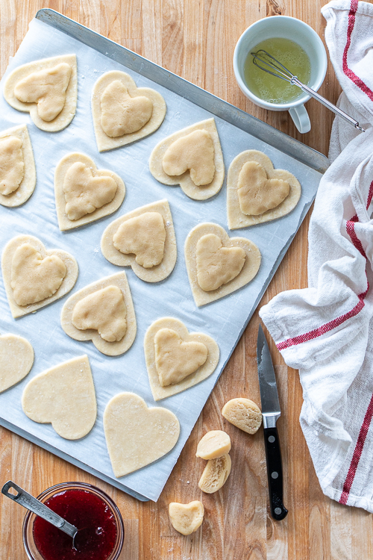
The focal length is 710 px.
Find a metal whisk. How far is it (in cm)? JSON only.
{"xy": [294, 80], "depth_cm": 72.3}
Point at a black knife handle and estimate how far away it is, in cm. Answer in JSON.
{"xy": [274, 473], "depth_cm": 74.4}
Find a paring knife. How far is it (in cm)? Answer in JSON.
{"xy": [270, 426], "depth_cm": 74.6}
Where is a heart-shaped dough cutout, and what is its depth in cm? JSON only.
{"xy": [137, 432], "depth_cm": 75.0}
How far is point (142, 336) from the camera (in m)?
0.76
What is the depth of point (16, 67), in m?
0.77
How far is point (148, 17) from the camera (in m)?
0.78
